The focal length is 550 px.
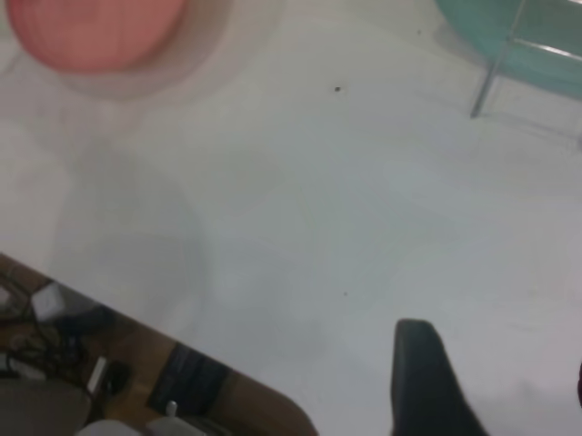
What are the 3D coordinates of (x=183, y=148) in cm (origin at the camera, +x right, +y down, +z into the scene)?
(-9.1, -6.5, 48.8)

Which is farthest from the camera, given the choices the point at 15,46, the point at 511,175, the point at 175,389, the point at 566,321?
the point at 175,389

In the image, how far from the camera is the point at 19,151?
0.534 meters

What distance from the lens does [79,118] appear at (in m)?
0.528

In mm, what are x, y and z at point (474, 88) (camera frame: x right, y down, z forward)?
(147, -105, 436)

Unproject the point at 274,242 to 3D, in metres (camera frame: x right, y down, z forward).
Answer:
(-0.010, 0.016, 0.441)

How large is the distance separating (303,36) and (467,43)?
0.139 metres

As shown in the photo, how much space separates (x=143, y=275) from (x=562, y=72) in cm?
36.1

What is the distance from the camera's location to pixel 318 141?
1.501 ft

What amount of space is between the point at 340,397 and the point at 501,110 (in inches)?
9.71

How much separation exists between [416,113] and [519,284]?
0.154 metres

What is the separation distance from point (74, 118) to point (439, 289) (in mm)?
369

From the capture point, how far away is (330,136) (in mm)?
456

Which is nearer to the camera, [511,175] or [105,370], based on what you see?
[511,175]

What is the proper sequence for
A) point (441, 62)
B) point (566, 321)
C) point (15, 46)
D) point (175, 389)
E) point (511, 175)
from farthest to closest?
1. point (175, 389)
2. point (15, 46)
3. point (441, 62)
4. point (511, 175)
5. point (566, 321)

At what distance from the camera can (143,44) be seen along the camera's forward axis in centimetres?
50.0

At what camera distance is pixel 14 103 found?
55.5 centimetres

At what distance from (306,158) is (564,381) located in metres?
0.245

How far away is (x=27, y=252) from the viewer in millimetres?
497

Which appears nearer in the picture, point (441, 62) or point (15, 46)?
point (441, 62)

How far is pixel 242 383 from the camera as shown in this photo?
4.750 ft

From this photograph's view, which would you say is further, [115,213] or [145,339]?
[145,339]

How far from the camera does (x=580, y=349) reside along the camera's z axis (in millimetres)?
364
